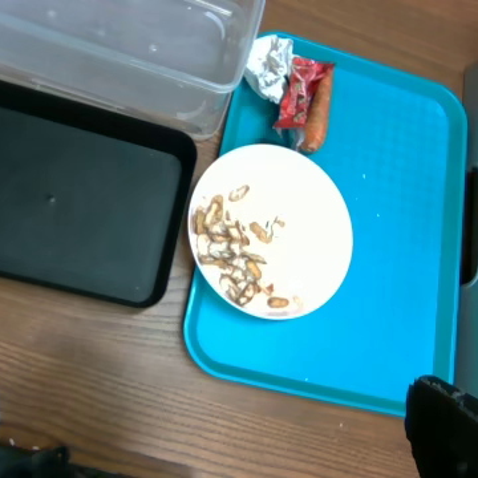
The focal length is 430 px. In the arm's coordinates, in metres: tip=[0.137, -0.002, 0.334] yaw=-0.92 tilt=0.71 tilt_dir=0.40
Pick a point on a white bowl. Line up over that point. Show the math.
White bowl: at (295, 194)
Spot straight below the gripper: (126, 351)
Gap right in the image ≈ 0.174 m
Gap up in the image ≈ 0.171 m
Image right, in the arm's axes = (cos(yaw), sin(yaw)) = (cos(-0.92), sin(-0.92)) = (0.606, -0.796)
Image up, in the arm's axes = (-sin(yaw), cos(yaw)) = (0.796, 0.606)
Move = gap right · image right + gap up · image up = 0.174 · (0.606, -0.796) + 0.171 · (0.796, 0.606) = (0.242, -0.035) m
Target = tip + move = (0.137, -0.002) + (0.242, -0.035) = (0.379, -0.037) m
Length of the move = √(0.242² + (-0.035)²) = 0.245 m
Lined up before moving (within 0.02 m)? 0.245 ≥ 0.02, so no
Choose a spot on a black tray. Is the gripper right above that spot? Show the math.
Black tray: at (35, 186)
Spot straight below the gripper: (126, 351)
Gap right in the image ≈ -0.101 m
Gap up in the image ≈ 0.163 m
Image right, in the arm's axes = (cos(yaw), sin(yaw)) = (cos(-0.92), sin(-0.92)) = (0.606, -0.796)
Image up, in the arm's axes = (-sin(yaw), cos(yaw)) = (0.796, 0.606)
Move = gap right · image right + gap up · image up = -0.101 · (0.606, -0.796) + 0.163 · (0.796, 0.606) = (0.069, 0.179) m
Target = tip + move = (0.137, -0.002) + (0.069, 0.179) = (0.206, 0.177) m
Length of the move = √(0.069² + 0.179²) = 0.192 m
Lined up (within 0.02 m)? 0.192 ≥ 0.02, so no
